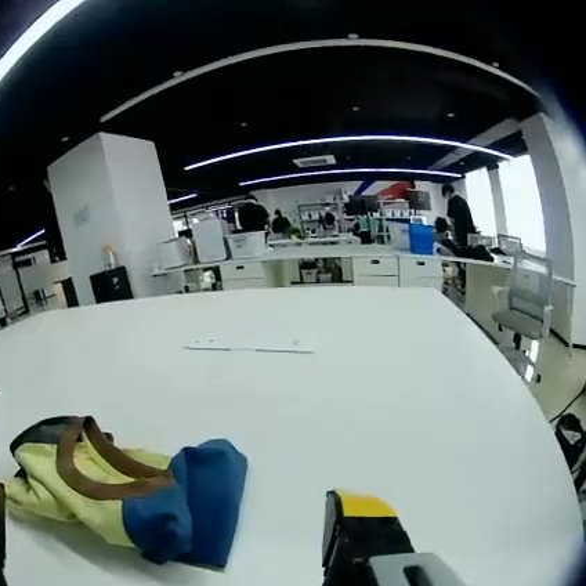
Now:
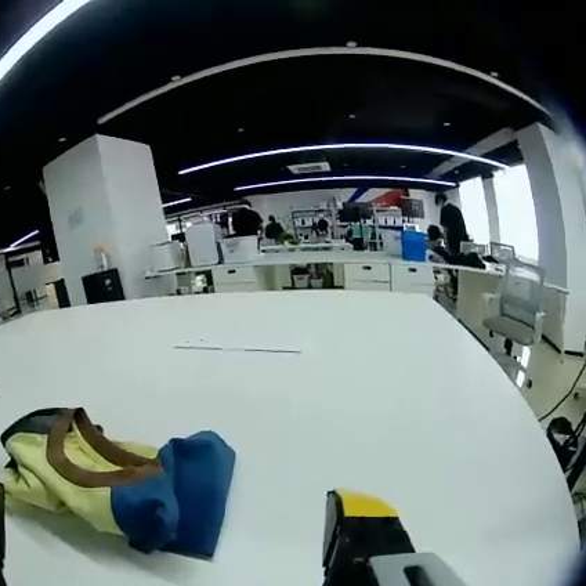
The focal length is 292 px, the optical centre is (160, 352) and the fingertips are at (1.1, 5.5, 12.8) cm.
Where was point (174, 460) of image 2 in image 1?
[187, 469]
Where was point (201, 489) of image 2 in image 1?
[213, 497]
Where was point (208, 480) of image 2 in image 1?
[220, 488]
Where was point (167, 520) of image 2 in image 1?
[180, 533]
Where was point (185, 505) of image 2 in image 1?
[198, 514]
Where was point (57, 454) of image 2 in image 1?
[66, 464]
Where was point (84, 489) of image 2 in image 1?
[96, 502]
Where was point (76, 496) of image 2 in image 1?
[87, 509]
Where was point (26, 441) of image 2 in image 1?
[36, 451]
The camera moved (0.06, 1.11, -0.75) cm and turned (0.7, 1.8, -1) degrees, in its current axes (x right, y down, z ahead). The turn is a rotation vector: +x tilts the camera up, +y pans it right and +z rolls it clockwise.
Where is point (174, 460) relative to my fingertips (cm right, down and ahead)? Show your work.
Match in image 1: (187, 469)
Lens distortion: too large to triangulate
Depth by eye ≈ 26.3 cm
Right of the camera ≈ 1.3 cm
Down from the camera ≈ 10.2 cm
Offset = (right, down, depth) - fingertips = (1.3, 10.2, 26.3) - (1.1, 5.5, 12.8) = (0.2, 4.7, 13.5) cm
Between the fingers? no
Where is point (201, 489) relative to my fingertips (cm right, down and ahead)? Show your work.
Match in image 1: (213, 497)
Lens distortion: too large to triangulate
Depth by eye ≈ 24.0 cm
Right of the camera ≈ 3.6 cm
Down from the camera ≈ 12.3 cm
Offset = (right, down, depth) - fingertips = (3.6, 12.3, 24.0) - (1.1, 5.5, 12.8) = (2.5, 6.8, 11.2) cm
Between the fingers? no
